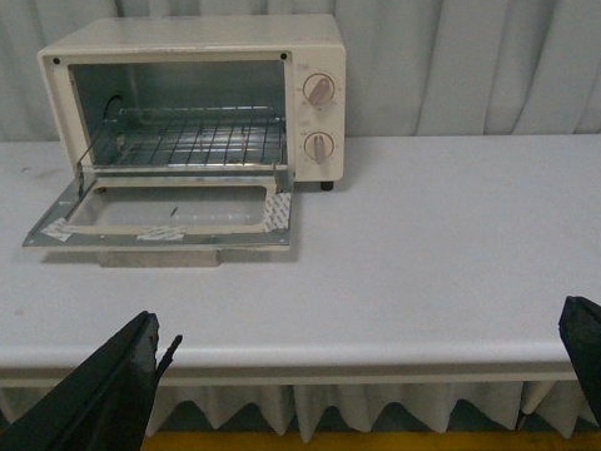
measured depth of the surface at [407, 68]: 29 in
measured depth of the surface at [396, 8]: 27 in
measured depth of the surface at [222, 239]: 20 in
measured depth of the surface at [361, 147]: 33 in
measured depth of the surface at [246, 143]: 27 in
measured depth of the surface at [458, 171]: 30 in
